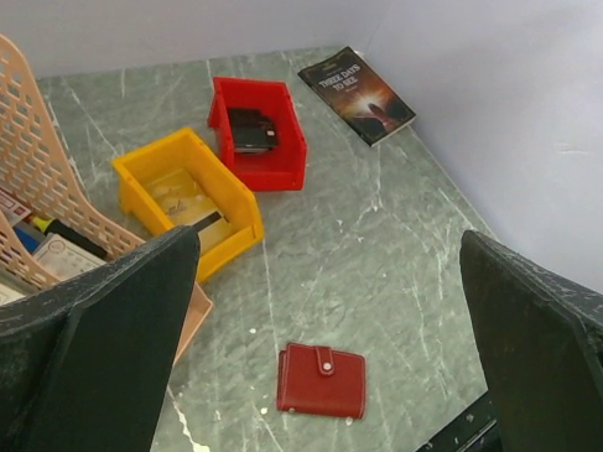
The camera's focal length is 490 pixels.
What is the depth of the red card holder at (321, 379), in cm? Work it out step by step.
Physical size ~ 10.8 cm
Edge pixels: (279, 376), (364, 384)
Size in pixels = sqrt((364 - 279)**2 + (384 - 376)**2) = 85 px
Distance from the camera = focal length * physical size / size in pixels = 490 * 10.8 / 85 = 62.3 cm
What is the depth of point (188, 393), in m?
0.542
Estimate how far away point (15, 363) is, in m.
0.072
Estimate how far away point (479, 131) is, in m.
0.896
